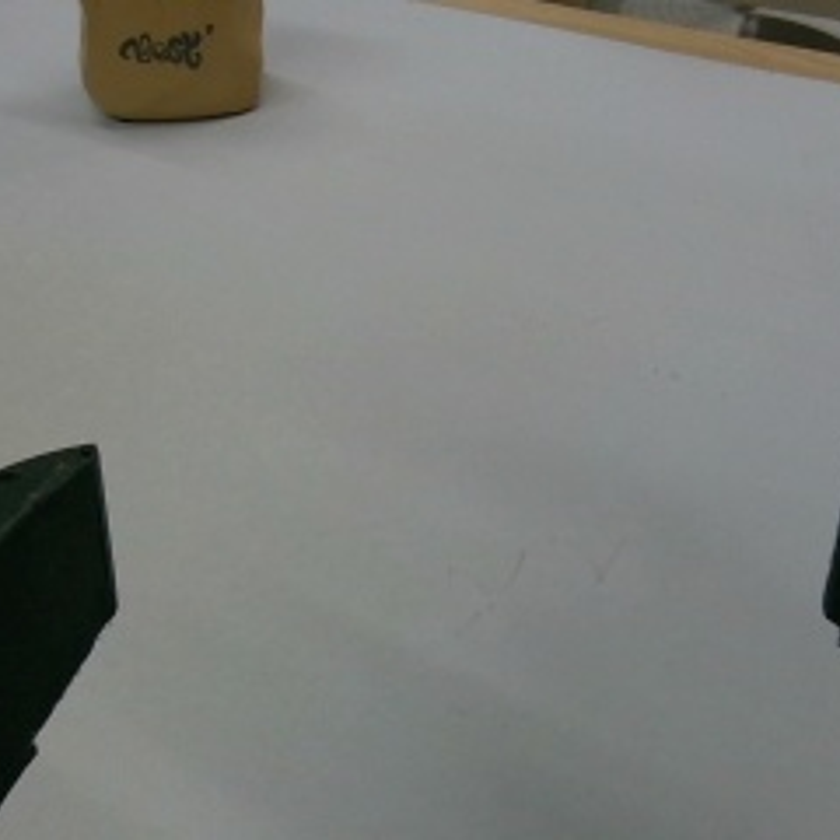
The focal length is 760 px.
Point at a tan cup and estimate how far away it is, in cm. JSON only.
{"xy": [169, 50], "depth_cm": 30.5}
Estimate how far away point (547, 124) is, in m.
0.33
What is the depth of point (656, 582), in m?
0.17
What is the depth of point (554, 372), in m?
0.22
